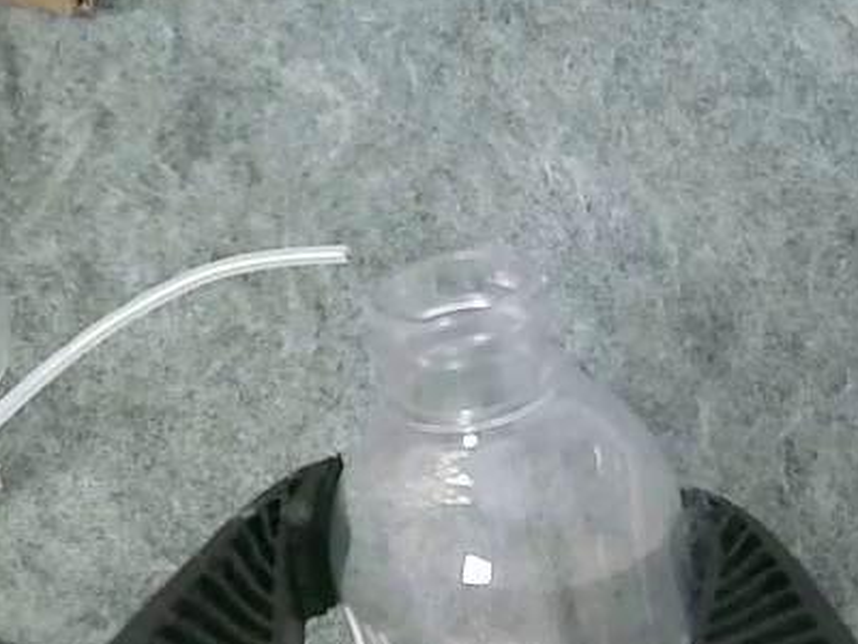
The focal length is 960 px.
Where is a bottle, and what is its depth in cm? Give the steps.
Pixel: (513, 563)
Opposite edges: (333, 557), (683, 557)
Span in pixels = 683 − 333 = 350 px
True span ≈ 4.5 cm
Distance from the camera = focal length × true span ÷ span in pixels = 960 × 4.5 ÷ 350 = 12.3 cm
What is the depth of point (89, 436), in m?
0.19
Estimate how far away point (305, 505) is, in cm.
12.4
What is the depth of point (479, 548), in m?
0.12
